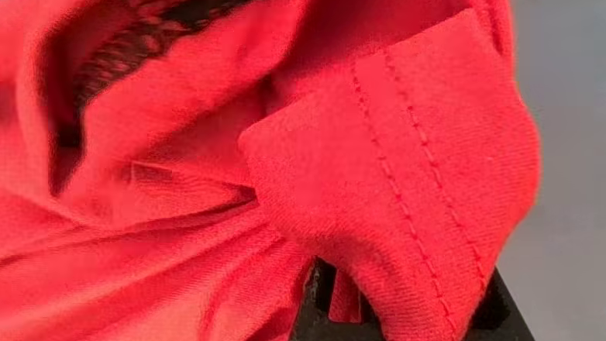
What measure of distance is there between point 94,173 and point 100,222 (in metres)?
0.02

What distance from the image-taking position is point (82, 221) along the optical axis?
6.12 inches

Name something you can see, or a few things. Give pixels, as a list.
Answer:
- garment (392, 194)

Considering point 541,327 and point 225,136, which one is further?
point 541,327

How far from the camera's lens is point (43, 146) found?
14.9 centimetres

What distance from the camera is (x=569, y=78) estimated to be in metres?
0.17

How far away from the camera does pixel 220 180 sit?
0.15 m

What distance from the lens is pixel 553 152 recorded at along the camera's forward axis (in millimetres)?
185

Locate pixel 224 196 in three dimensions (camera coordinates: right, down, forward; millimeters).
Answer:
(-23, 8, 152)

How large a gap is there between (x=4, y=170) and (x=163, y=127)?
52 mm

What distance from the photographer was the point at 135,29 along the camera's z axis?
13.7 cm

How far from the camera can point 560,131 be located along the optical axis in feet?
0.60

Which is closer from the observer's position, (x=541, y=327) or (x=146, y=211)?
(x=146, y=211)

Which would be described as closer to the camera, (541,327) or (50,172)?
(50,172)

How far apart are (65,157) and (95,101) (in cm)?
2.4

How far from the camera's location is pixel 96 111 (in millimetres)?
143

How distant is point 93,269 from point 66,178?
0.03 meters

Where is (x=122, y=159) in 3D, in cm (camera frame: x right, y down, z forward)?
(-5.1, -0.3, 14.9)
